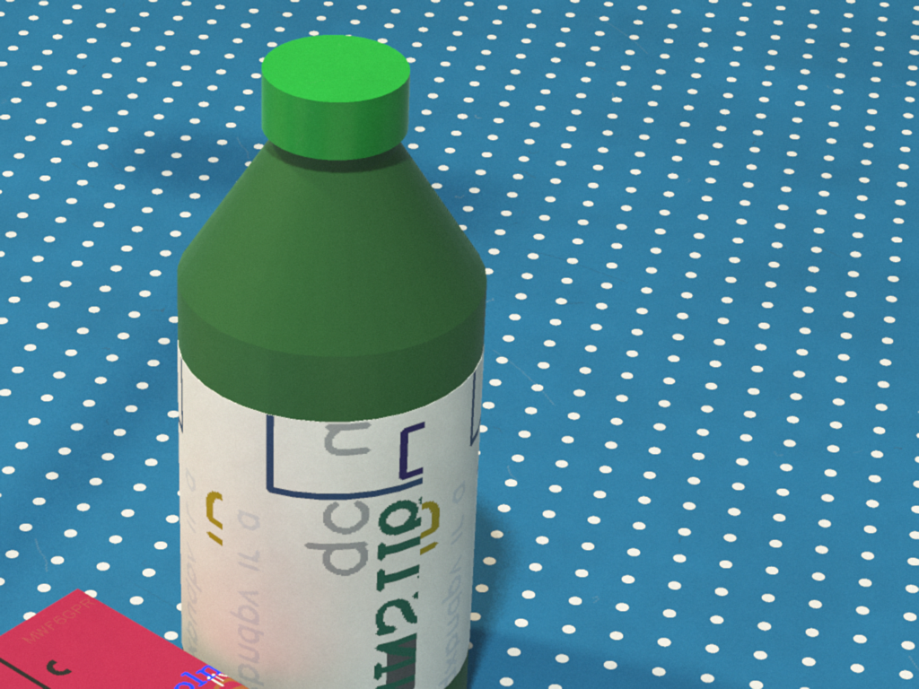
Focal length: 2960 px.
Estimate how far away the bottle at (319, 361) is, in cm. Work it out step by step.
True size ≈ 6.4 cm
Opposite edges: (178, 361), (483, 361)
Size in the image = 483 - 178 = 305 px
Depth = focal length * true size / size in the image = 2960 * 6.4 / 305 = 62.1 cm
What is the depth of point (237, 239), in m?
0.604
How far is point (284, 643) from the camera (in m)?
0.636
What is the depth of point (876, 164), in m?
0.906
